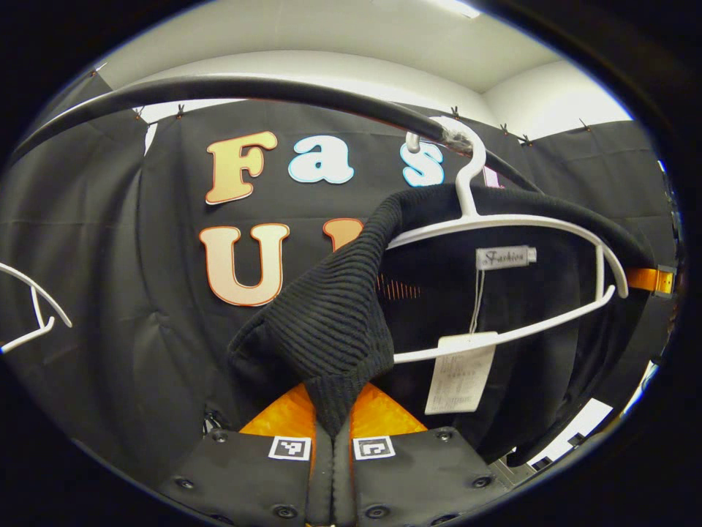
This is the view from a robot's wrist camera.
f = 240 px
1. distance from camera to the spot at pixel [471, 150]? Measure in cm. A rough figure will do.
15 centimeters
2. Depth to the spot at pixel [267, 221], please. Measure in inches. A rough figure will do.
32 inches
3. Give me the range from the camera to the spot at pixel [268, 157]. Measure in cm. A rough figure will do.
81 centimeters
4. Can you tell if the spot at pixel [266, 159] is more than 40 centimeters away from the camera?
yes
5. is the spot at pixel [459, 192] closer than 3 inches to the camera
no
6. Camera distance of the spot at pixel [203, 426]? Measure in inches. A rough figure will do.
26 inches
